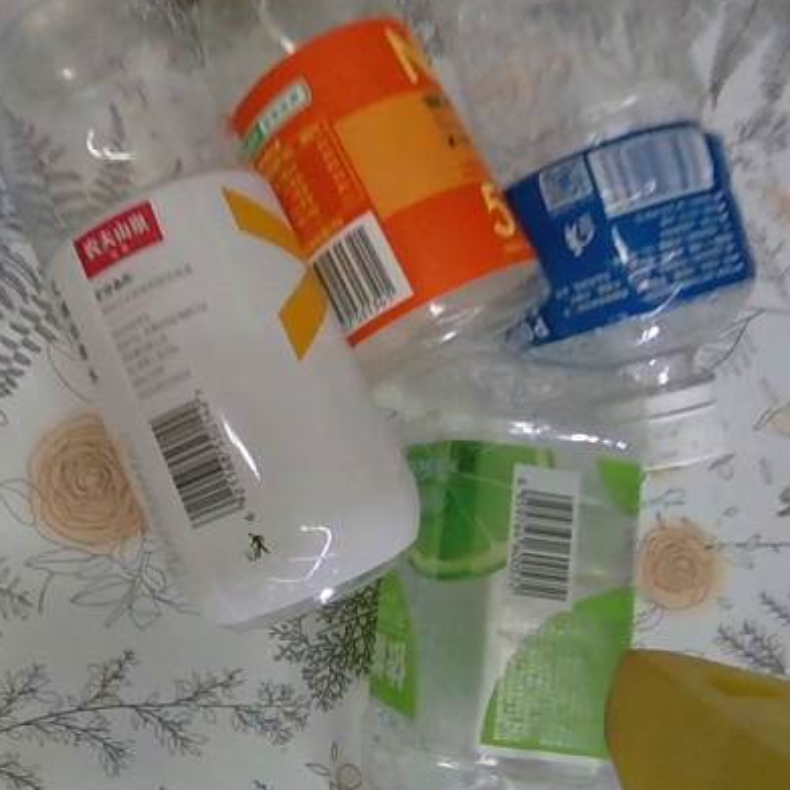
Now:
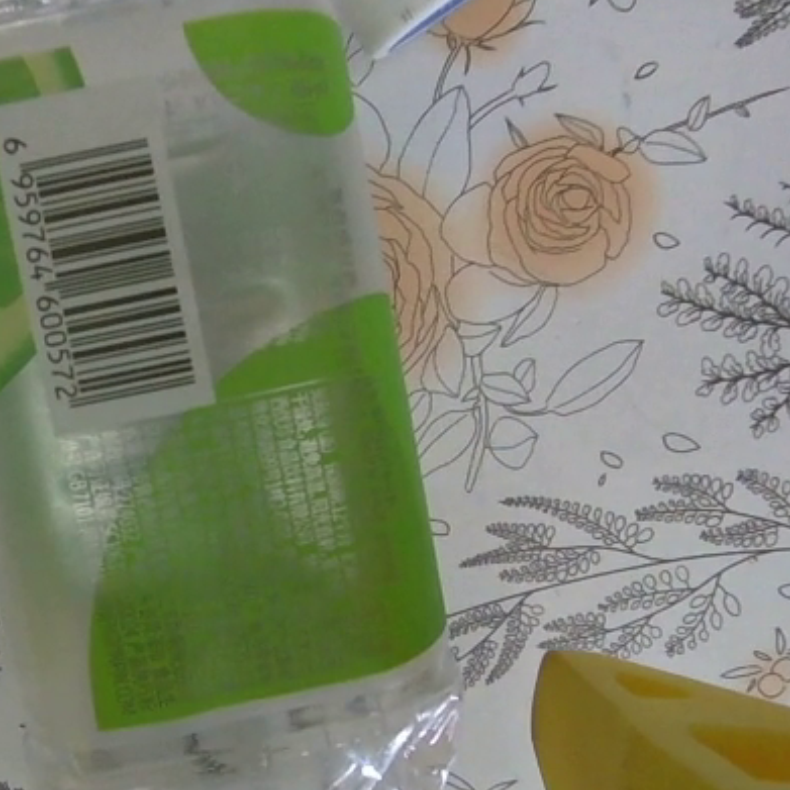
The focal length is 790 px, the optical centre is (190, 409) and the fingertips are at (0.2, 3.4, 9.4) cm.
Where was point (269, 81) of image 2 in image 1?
[620, 489]
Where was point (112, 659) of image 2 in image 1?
[496, 712]
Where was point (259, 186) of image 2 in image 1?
[607, 530]
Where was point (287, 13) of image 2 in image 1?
[630, 464]
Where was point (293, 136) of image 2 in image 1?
[624, 514]
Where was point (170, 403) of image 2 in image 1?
[553, 606]
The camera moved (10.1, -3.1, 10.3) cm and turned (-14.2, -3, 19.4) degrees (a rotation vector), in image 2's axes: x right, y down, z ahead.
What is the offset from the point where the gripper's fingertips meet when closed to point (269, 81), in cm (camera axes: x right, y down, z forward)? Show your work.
Same point in image 1: (620, 489)
Lens distortion: small
With the camera's turn undone = (620, 489) rotated by (14.2, 3, -19.4) degrees = (657, 130)
Parallax in x = 657 − 269 = 388 px
Pixels from centre = 657 − 190 = 467 px
Depth = (focal length × move right − pixels from centre × move ahead) / parallax = (790 × 10.1 − 467 × 10.3) / 388 = (7979 − 4810.1) / 388 = 3168.9 / 388 = 8.2 cm
Right of the camera = (x − centre x) × depth / focal length = (269 − 190) × 8.2 / 790 = 0.8 cm
Down from the camera = (y − centre y) × depth / focal length = (81 − 409) × 8.2 / 790 = -3.4 cm
From the fingertips = (right, down, depth) − fingertips = (0.8, -3.4, 8.2) − (0.2, 3.4, 9.4) = (0.6, -6.8, -1.2) cm
Between the fingers? no
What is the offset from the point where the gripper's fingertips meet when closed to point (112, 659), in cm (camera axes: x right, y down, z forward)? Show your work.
Same point in image 1: (496, 712)
Lens distortion: small
With the camera's turn undone = (496, 712) rotated by (14.2, 3, -19.4) degrees = (579, 391)
Parallax in x = 579 − 112 = 467 px
Pixels from centre = 579 − 190 = 389 px
Depth = (focal length × move right − pixels from centre × move ahead) / parallax = (790 × 10.1 − 389 × 10.3) / 467 = (7979 − 4006.7) / 467 = 3972.3 / 467 = 8.5 cm
Right of the camera = (x − centre x) × depth / focal length = (112 − 190) × 8.5 / 790 = -0.8 cm
Down from the camera = (y − centre y) × depth / focal length = (659 − 409) × 8.5 / 790 = 2.7 cm
From the fingertips = (right, down, depth) − fingertips = (-0.8, 2.7, 8.5) − (0.2, 3.4, 9.4) = (-1.0, -0.7, -0.9) cm
Between the fingers? maybe
